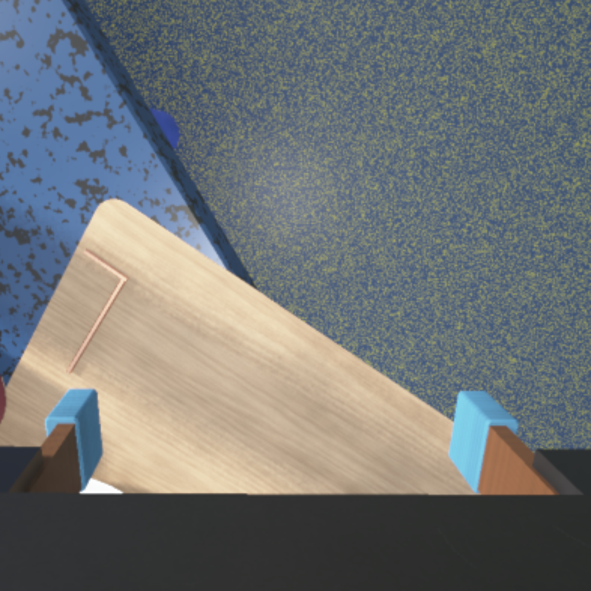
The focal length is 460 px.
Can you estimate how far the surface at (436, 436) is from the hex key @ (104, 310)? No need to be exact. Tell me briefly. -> Estimated: 20cm.
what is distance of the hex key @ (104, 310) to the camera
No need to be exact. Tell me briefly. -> That's 24cm.
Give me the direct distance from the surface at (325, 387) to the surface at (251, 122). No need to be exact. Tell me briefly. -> My estimate is 80cm.
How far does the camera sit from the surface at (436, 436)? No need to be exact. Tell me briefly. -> 26cm or so.
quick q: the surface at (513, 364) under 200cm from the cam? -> Yes
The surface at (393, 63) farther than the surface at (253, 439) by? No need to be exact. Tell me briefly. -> The surface at (393, 63) is farther by 63cm.
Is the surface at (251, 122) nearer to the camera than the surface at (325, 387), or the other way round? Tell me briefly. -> I'd say the surface at (325, 387).
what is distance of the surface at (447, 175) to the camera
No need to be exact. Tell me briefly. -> Close to 95cm.
